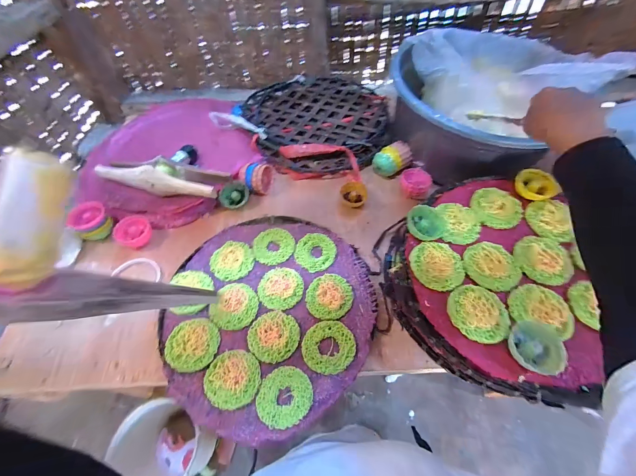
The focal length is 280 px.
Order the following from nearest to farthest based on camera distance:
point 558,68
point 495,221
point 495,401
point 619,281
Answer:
point 619,281 < point 495,221 < point 558,68 < point 495,401

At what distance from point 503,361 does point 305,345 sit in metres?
0.270

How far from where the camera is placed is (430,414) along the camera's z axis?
3.899ft

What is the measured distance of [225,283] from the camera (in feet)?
1.676

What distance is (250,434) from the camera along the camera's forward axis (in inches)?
14.93

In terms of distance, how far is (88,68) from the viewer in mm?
853

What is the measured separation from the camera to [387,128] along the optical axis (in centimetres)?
72.2

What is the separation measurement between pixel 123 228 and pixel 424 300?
1.834 ft

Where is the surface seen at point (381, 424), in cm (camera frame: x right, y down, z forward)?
(26.4, 77.5, 117.7)

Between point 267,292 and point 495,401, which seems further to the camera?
point 495,401

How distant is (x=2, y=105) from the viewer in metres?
0.666

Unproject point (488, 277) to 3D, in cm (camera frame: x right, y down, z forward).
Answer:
(25.0, 5.9, 41.7)

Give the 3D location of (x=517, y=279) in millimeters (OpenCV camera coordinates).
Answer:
(296, 62, 420)

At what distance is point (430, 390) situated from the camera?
122.0cm

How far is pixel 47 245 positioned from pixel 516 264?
21.69 inches

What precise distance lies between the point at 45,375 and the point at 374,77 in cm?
111.6

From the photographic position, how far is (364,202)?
0.615 m

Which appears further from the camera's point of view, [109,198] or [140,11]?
[140,11]

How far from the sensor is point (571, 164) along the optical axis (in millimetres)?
304

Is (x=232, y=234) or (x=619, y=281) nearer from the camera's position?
(x=619, y=281)

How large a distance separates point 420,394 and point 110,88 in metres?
1.633

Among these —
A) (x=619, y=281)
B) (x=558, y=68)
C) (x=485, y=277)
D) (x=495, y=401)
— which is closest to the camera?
(x=619, y=281)

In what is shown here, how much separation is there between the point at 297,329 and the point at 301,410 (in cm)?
11.5
